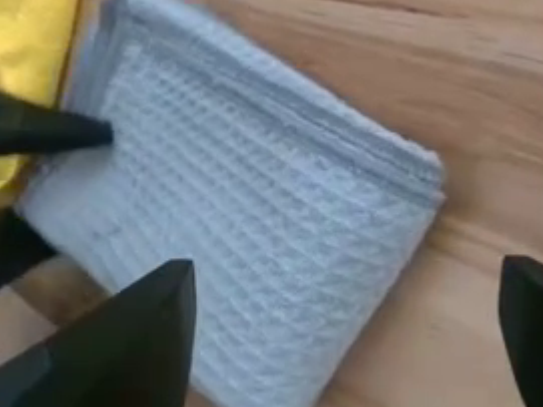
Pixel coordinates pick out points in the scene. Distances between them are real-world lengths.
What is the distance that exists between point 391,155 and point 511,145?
3.7 centimetres

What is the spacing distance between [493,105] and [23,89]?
0.762 ft

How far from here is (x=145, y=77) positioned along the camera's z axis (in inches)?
11.36

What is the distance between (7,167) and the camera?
0.319 metres

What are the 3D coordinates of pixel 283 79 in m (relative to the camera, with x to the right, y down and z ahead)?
(0.004, -0.045, 0.233)

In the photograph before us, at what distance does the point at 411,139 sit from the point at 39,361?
160mm

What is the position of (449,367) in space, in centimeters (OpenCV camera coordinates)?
(5.4, 5.0, 19.8)

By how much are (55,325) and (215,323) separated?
122 millimetres

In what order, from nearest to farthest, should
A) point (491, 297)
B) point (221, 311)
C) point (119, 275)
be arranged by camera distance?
point (491, 297) < point (221, 311) < point (119, 275)

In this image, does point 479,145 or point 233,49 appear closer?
point 479,145

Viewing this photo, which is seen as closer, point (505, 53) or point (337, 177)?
point (505, 53)

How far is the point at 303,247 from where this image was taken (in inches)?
8.79

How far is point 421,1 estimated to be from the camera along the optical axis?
8.32 inches

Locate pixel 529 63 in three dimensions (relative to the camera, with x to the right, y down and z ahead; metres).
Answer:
(0.076, -0.041, 0.188)

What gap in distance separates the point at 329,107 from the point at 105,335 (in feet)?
0.509

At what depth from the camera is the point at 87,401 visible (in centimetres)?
6.5

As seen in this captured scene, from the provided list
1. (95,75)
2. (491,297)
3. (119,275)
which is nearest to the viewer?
(491,297)

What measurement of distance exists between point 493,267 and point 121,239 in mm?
160

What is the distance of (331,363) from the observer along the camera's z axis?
21.7 cm

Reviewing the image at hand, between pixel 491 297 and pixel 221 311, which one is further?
pixel 221 311

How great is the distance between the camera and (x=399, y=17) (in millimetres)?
216

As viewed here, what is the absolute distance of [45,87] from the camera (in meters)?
0.328

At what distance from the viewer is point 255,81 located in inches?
9.50
